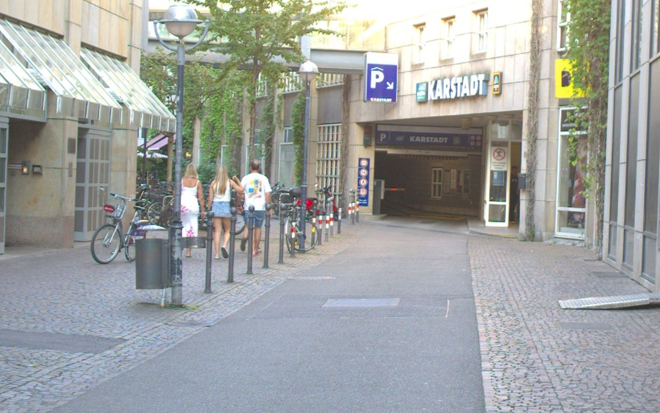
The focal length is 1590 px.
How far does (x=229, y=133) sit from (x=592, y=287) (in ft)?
172

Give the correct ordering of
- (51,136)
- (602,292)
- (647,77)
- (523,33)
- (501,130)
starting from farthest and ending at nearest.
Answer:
(501,130) → (523,33) → (51,136) → (647,77) → (602,292)

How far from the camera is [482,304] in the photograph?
738 inches

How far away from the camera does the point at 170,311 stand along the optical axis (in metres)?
17.9

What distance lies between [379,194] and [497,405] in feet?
141

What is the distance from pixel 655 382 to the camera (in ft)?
38.4

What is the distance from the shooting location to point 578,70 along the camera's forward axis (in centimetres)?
3305

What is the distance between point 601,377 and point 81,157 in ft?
61.2

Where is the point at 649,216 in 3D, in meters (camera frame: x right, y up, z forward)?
(4.60, -0.14, 22.90)

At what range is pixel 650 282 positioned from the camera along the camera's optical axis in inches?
883

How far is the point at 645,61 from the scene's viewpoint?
82.3 feet

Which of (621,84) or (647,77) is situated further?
(621,84)

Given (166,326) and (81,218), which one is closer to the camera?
(166,326)

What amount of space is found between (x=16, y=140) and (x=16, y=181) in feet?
2.28

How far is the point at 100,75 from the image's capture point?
28258 mm

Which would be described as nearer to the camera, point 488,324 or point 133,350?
point 133,350

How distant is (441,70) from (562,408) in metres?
36.7

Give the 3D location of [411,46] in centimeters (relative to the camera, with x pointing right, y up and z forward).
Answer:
(255, 494, 4939)

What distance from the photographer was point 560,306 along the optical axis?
18.6 metres

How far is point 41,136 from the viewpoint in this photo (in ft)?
96.2

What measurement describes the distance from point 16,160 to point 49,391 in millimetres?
15852

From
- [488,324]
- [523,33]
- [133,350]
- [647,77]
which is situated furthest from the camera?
[523,33]

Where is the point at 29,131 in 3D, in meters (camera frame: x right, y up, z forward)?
(-5.53, 1.37, 29.34)
